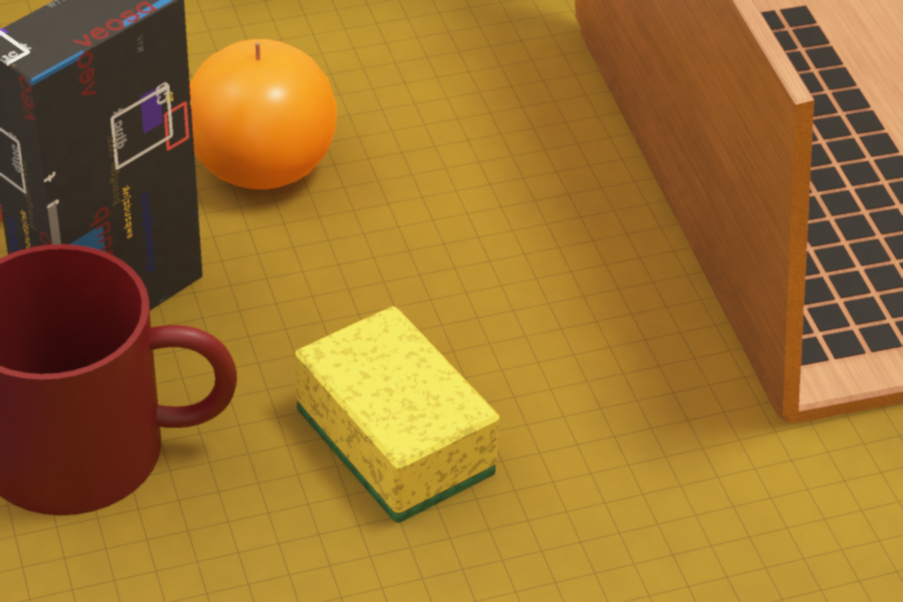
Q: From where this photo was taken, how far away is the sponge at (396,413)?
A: 1.003 m
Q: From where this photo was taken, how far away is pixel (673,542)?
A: 1.006 m
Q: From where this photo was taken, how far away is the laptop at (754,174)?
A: 0.995 m
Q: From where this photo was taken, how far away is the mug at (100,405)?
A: 0.967 m
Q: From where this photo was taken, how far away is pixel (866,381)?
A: 1.064 m
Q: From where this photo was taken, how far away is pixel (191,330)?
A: 0.984 m
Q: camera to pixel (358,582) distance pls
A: 0.985 m
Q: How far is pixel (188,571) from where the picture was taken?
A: 0.987 m
